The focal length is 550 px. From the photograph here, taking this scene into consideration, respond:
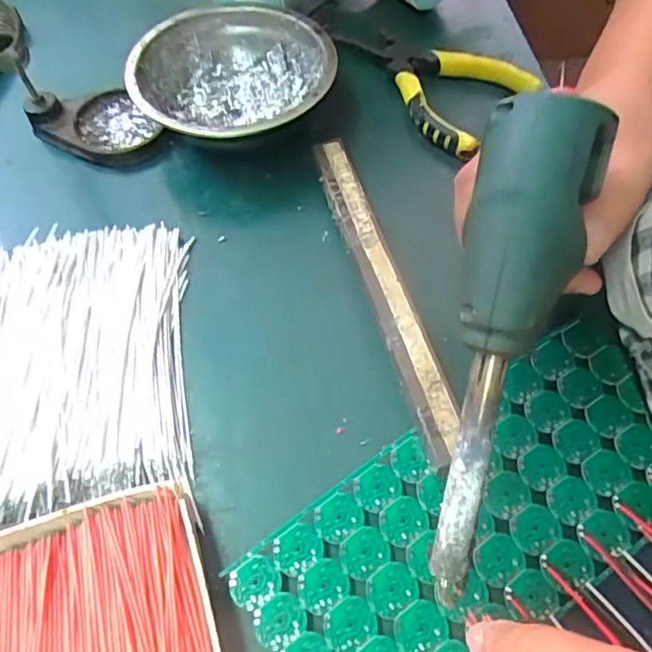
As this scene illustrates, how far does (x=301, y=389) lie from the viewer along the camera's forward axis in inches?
11.02

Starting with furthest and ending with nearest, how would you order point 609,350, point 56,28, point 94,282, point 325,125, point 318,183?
point 56,28 → point 325,125 → point 318,183 → point 94,282 → point 609,350

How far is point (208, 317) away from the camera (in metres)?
0.308

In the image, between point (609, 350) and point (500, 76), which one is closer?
point (609, 350)

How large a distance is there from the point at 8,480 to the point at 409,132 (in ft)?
1.013

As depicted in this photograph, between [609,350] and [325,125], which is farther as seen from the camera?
[325,125]

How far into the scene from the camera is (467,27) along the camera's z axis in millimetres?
412

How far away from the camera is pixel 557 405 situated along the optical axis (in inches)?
10.37

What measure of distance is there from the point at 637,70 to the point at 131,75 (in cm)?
28.0

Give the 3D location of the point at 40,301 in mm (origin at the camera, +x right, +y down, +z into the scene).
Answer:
(-152, -12, 297)

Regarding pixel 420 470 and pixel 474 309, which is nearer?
pixel 474 309

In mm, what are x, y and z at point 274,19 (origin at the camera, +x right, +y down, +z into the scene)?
(-34, -199, 370)

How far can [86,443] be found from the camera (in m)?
0.256

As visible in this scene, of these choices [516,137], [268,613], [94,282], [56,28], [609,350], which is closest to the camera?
[516,137]

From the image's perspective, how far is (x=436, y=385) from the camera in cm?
25.7

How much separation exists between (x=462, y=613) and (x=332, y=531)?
0.062m

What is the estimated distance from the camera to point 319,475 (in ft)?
0.857

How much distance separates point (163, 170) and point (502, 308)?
26.3 cm

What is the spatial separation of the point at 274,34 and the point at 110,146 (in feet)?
0.428

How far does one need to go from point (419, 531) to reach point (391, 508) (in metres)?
0.016

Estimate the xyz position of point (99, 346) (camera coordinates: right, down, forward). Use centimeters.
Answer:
(-11.6, 1.1, 28.4)

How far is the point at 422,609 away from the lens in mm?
221

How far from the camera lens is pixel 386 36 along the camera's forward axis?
1.289 ft
